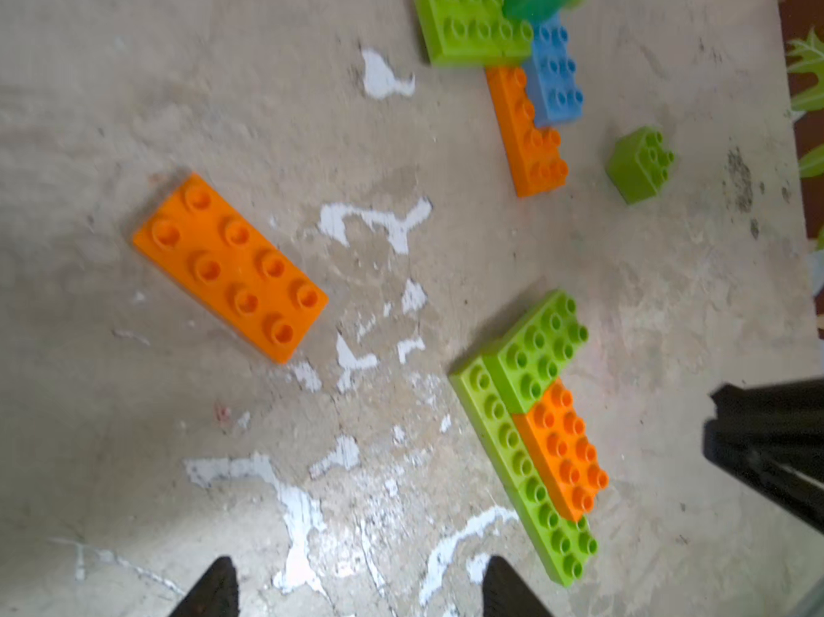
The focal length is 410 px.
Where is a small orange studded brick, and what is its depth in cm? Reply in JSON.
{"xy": [551, 429], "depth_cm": 20.8}
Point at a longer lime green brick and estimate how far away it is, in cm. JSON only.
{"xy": [563, 542], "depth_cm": 21.8}
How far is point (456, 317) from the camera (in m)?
0.207
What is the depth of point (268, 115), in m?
0.167
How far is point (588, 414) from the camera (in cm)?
25.3
